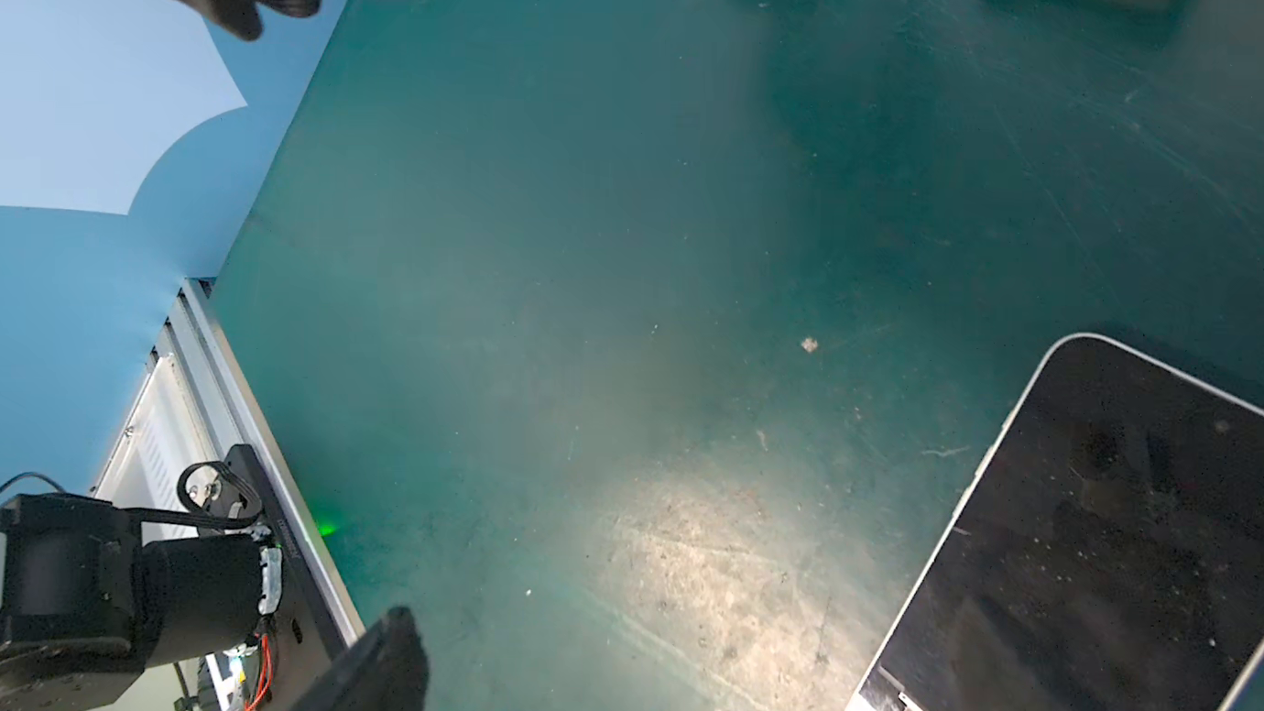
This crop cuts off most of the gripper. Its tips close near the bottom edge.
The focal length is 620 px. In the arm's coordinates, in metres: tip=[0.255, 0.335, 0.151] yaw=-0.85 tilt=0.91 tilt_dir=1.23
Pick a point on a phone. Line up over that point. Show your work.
Phone: pixel (1149, 517)
Where the gripper would land: (885, 583)
Gap right in the picture ~ 0.075 m
Gap up in the picture ~ 0.020 m
Picture right, in the arm's axes = (cos(yaw), sin(yaw)) = (cos(-0.85), sin(-0.85)) = (0.660, -0.751)
Picture up, in the arm's axes = (-sin(yaw), cos(yaw)) = (0.751, 0.660)
Move = gap right * picture right + gap up * picture up = 0.075 * (0.660, -0.751) + 0.020 * (0.751, 0.660) = (0.065, -0.043) m
New position = tip + move = (0.255, 0.335) + (0.065, -0.043) = (0.320, 0.292) m
Length of the move = sqrt(0.065**2 + (-0.043)**2) = 0.078 m
Lined up before the move (within 0.02 m)? 0.078 >= 0.02, so no
